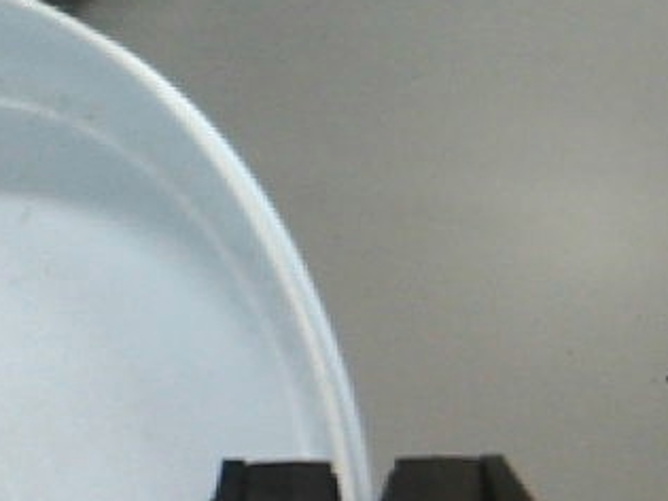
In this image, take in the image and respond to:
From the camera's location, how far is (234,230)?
141 mm

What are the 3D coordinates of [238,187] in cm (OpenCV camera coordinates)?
(-1.2, -0.8, 13.6)

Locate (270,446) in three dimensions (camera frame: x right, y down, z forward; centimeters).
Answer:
(-0.9, 2.6, 14.2)

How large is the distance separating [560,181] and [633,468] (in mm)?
401

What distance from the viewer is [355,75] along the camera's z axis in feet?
5.40

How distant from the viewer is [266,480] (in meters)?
0.10

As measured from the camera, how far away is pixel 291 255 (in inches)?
5.22

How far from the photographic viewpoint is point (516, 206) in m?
1.41

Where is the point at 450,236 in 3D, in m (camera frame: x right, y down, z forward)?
(0.158, -0.019, 1.419)

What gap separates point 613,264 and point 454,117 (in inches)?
14.12

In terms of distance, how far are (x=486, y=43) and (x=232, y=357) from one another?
148.0cm

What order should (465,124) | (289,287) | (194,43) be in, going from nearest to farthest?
(289,287) < (465,124) < (194,43)

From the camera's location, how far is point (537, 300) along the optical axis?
1330 mm

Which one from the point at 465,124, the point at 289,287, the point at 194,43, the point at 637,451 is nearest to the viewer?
the point at 289,287

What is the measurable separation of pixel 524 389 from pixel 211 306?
121.1 centimetres

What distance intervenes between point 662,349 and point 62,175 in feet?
3.98

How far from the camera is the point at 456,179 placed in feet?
4.83

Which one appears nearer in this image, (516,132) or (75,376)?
(75,376)

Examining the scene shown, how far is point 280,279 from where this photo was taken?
132 mm

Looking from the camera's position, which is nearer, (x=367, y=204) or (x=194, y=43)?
(x=367, y=204)

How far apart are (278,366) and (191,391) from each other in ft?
0.05

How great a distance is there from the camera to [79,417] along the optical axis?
15.8 cm
